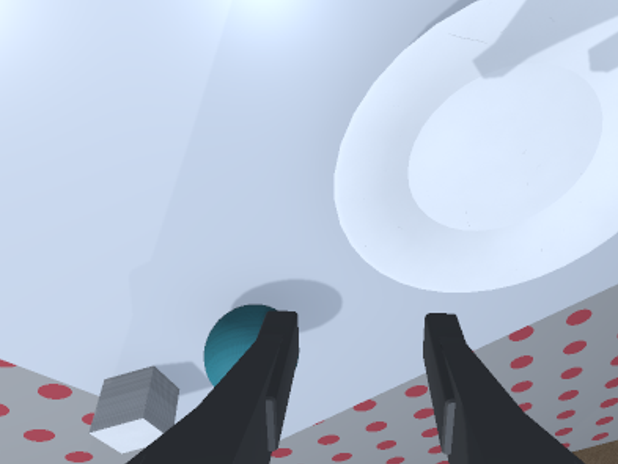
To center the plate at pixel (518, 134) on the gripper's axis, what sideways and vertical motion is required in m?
right: 0.080 meters, then up: 0.033 meters
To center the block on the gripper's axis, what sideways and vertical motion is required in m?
left: 0.149 meters, then down: 0.149 meters
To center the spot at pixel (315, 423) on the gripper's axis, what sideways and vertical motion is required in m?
left: 0.043 meters, then down: 0.249 meters
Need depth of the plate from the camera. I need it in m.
0.234 meters
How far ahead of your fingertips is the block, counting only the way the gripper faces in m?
0.135 meters
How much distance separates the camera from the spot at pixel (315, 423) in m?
0.414 meters
